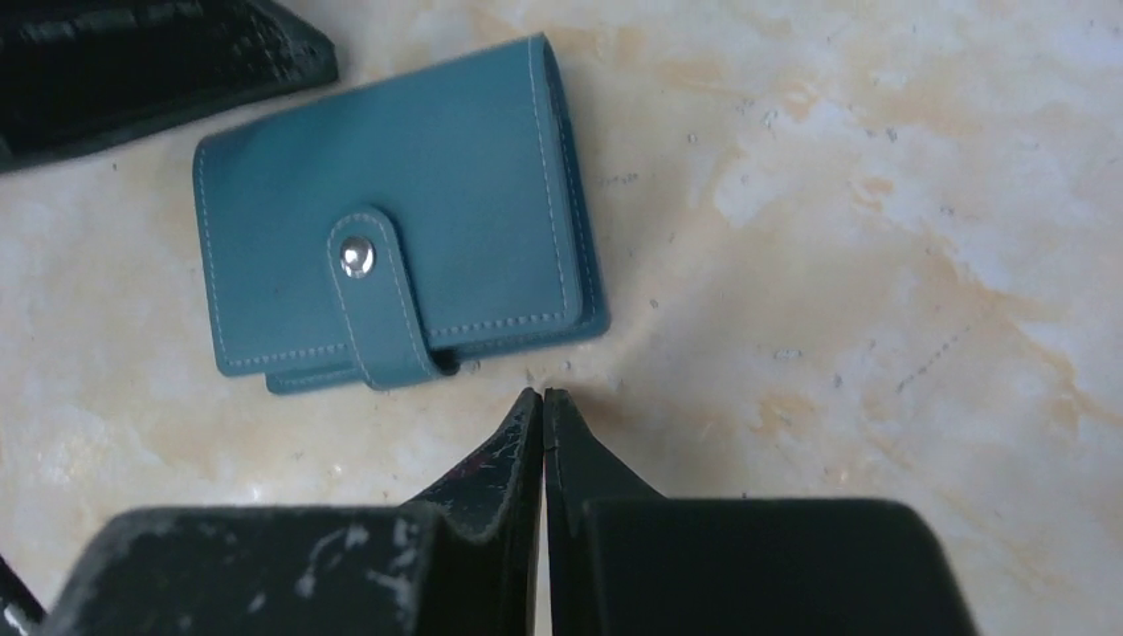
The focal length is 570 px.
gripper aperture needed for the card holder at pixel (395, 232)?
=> 4.2 in
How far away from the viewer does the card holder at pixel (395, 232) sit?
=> 5.6 in
